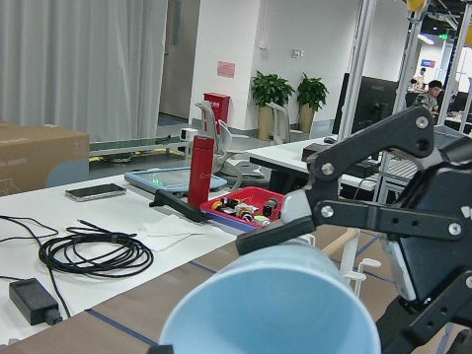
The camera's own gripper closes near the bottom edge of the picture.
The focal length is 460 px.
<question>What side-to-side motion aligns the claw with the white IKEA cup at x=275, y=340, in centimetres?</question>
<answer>1.7 centimetres to the left</answer>
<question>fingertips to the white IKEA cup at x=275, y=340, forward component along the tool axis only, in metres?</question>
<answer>about 0.053 metres</answer>
